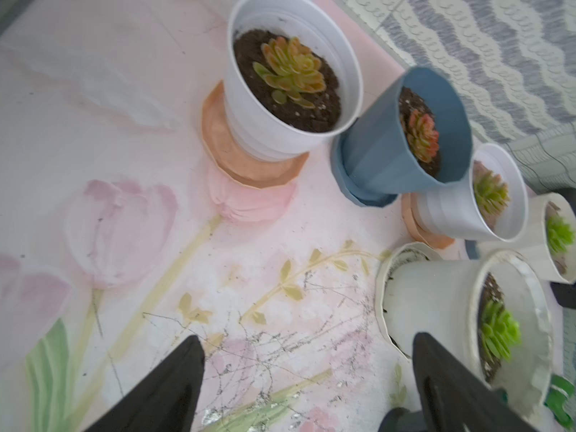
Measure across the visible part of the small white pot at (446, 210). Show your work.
Physical size: about 14.3 cm
Edge pixels: (441, 233), (521, 175)
Apparent size = sqrt((521 - 441)^2 + (233 - 175)^2) = 99 px
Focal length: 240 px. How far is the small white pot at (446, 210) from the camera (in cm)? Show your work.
Distance from the camera = focal length * physical size / apparent size = 240 * 14.3 / 99 = 34.7 cm
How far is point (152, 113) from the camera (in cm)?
26.0
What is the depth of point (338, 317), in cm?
32.9
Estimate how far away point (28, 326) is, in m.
0.198
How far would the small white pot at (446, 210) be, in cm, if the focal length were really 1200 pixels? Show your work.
Distance from the camera = focal length * physical size / apparent size = 1200 * 14.3 / 99 = 173.3 cm
